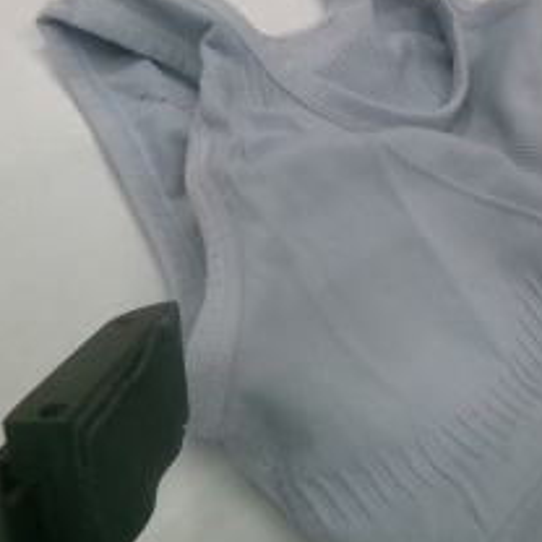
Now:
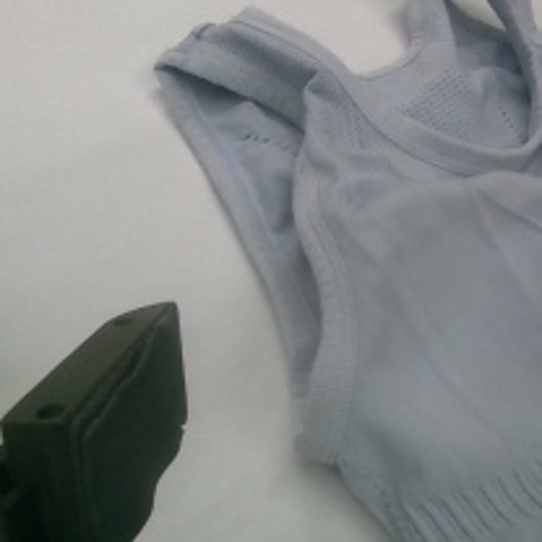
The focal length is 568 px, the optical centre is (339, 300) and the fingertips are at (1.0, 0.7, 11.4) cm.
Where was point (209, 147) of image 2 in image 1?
[100, 107]
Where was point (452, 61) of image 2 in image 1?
[368, 21]
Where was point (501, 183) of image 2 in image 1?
[409, 139]
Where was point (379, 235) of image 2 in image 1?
[271, 192]
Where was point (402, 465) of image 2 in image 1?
[290, 436]
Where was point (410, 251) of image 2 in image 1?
[307, 209]
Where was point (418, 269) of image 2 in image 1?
[314, 227]
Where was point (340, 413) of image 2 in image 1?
[219, 380]
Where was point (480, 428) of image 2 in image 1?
[380, 395]
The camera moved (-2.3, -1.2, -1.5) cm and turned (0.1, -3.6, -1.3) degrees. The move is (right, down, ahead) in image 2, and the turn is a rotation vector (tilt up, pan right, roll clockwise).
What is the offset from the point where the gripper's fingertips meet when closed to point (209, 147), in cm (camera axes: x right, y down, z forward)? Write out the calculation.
In image 1: (100, 107)
Lens distortion: small
Corrected for the turn = (100, 107) rotated by (-0.1, 3.6, 1.3) degrees = (145, 108)
Disparity in x = 145 - 209 = -64 px
Pixels from centre = 145 - 339 = -194 px
Depth = (focal length * move right - pixels from centre * move ahead) / disparity = (568 * (-2.3) - (-194) * (-1.5)) / (-64) = (-1306.4 - 291) / (-64) = -1597.4 / (-64) = 25.0 cm
Right of the camera = (x - centre x) * depth / focal length = (209 - 339) * 25.0 / 568 = -5.7 cm
Down from the camera = (y - centre y) * depth / focal length = (147 - 300) * 25.0 / 568 = -6.7 cm
From the fingertips = (right, down, depth) - fingertips = (-5.7, -6.7, 25.0) - (1.0, 0.7, 11.4) = (-6.7, -7.4, 13.6) cm
Would closing now pinch that exact spot? no
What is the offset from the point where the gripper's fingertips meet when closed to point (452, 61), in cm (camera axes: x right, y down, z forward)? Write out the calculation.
In image 1: (368, 21)
Lens distortion: small
Corrected for the turn = (368, 21) rotated by (-0.1, 3.6, 1.3) degrees = (410, 22)
Disparity in x = 410 - 452 = -42 px
Pixels from centre = 410 - 339 = 71 px
Depth = (focal length * move right - pixels from centre * move ahead) / disparity = (568 * (-2.3) - 71 * (-1.5)) / (-42) = (-1306.4 - (-106.5)) / (-42) = -1199.9 / (-42) = 28.6 cm
Right of the camera = (x - centre x) * depth / focal length = (452 - 339) * 28.6 / 568 = 5.7 cm
Down from the camera = (y - centre y) * depth / focal length = (61 - 300) * 28.6 / 568 = -12.0 cm
From the fingertips = (right, down, depth) - fingertips = (5.7, -12.0, 28.6) - (1.0, 0.7, 11.4) = (4.7, -12.7, 17.2) cm
Would closing now pinch that exact spot? no
